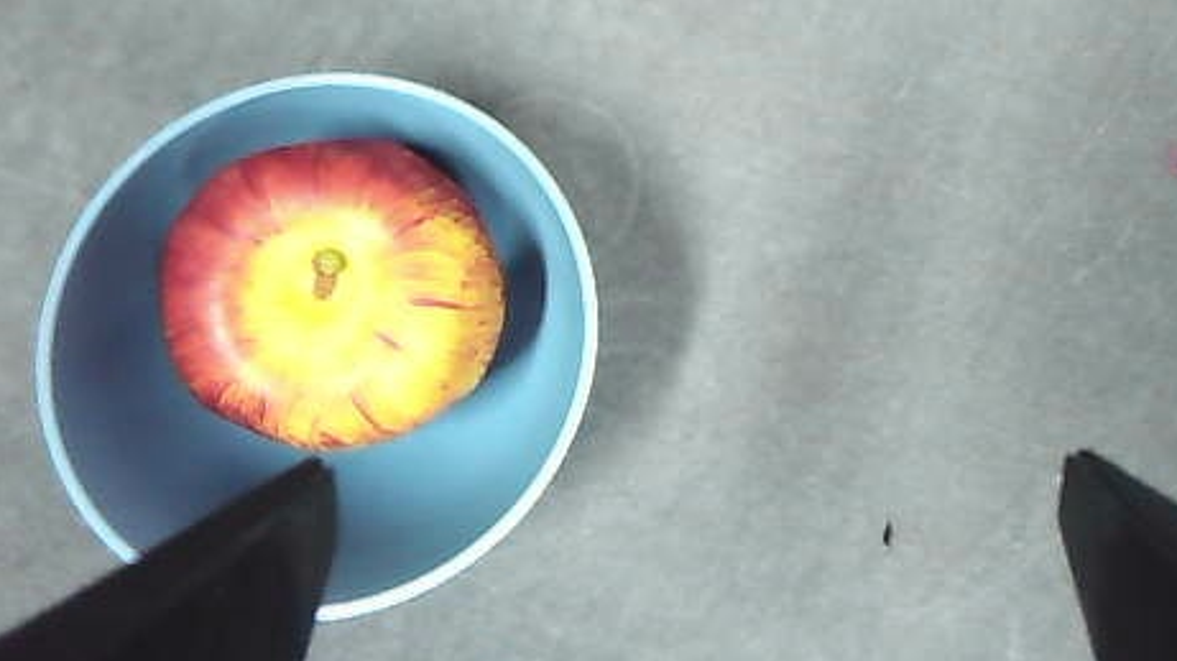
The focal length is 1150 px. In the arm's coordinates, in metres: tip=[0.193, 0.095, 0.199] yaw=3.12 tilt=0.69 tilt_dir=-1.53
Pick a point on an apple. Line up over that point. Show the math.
Apple: at (330, 269)
Where the gripper would land: (726, 552)
Error right in the picture: about -0.084 m
Error up in the picture: about 0.054 m
Picture right, in the arm's axes = (cos(yaw), sin(yaw)) = (cos(3.12), sin(3.12)) = (-1.000, 0.022)
Picture up, in the arm's axes = (-sin(yaw), cos(yaw)) = (-0.022, -1.000)
Move = error right * picture right + error up * picture up = -0.084 * (-1.000, 0.022) + 0.054 * (-0.022, -1.000) = (0.083, -0.056) m
Target = tip + move = (0.193, 0.095) + (0.083, -0.056) = (0.276, 0.039) m
Distance to move = sqrt(0.083^2 + (-0.056)^2) = 0.100 m
Lined up already (within 0.02 m)? 0.100 >= 0.02, so no
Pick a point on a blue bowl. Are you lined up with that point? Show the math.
Blue bowl: at (149, 460)
Where the gripper would land: (726, 552)
Error right in the picture: about -0.129 m
Error up in the picture: about 0.016 m
Picture right, in the arm's axes = (cos(yaw), sin(yaw)) = (cos(3.12), sin(3.12)) = (-1.000, 0.022)
Picture up, in the arm's axes = (-sin(yaw), cos(yaw)) = (-0.022, -1.000)
Move = error right * picture right + error up * picture up = -0.129 * (-1.000, 0.022) + 0.016 * (-0.022, -1.000) = (0.129, -0.019) m
Target = tip + move = (0.193, 0.095) + (0.129, -0.019) = (0.322, 0.076) m
Distance to move = sqrt(0.129^2 + (-0.019)^2) = 0.130 m
Lined up (within 0.02 m)? 0.130 >= 0.02, so no
